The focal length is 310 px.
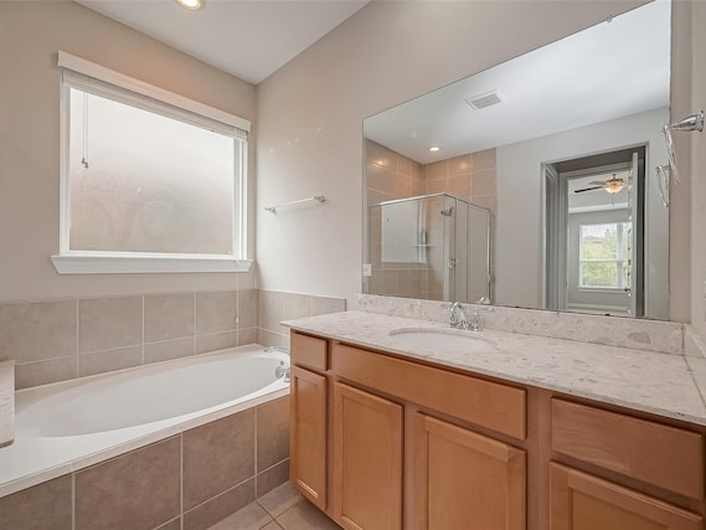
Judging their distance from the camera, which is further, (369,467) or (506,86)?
(506,86)

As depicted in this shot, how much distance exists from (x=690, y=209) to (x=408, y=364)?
1.00 metres

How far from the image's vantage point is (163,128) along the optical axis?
2241mm

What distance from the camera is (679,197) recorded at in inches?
40.5

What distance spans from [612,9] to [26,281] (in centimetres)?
292

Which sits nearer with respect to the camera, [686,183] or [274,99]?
[686,183]

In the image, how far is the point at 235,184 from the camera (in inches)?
104

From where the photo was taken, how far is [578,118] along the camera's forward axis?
1235 mm

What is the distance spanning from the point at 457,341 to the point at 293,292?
1329 millimetres

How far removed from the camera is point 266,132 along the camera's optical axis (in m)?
2.57

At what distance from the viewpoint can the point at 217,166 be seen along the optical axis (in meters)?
2.54

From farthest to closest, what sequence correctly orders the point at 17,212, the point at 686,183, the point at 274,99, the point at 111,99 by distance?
the point at 274,99, the point at 111,99, the point at 17,212, the point at 686,183

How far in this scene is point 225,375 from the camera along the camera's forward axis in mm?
2246

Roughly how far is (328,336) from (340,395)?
24cm

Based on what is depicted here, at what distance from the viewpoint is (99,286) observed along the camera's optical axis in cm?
189

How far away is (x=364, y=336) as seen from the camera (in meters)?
1.25

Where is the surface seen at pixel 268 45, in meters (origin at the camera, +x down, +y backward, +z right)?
(-1.54, -2.18, -0.60)

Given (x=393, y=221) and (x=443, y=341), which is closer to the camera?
(x=443, y=341)

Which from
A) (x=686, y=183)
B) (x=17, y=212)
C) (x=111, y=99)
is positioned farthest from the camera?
(x=111, y=99)

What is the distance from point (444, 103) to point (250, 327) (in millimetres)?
2161

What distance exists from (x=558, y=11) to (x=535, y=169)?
59cm

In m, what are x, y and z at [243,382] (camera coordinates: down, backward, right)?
(0.87, -2.29, -0.81)

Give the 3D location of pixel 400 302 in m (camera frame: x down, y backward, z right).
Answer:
(0.20, -1.72, 0.26)
